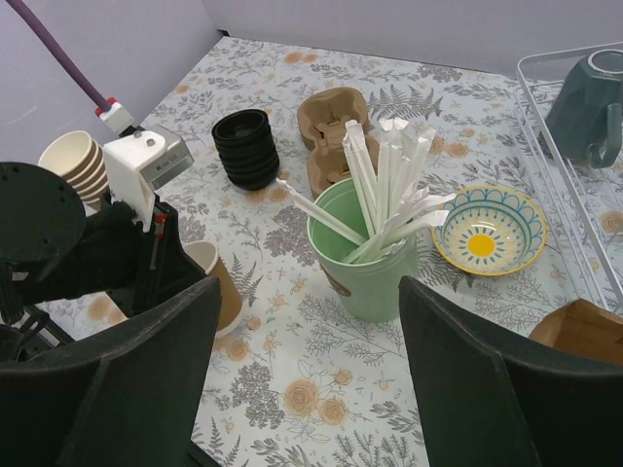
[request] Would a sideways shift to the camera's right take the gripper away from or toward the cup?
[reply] toward
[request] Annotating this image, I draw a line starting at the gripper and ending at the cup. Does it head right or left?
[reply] right
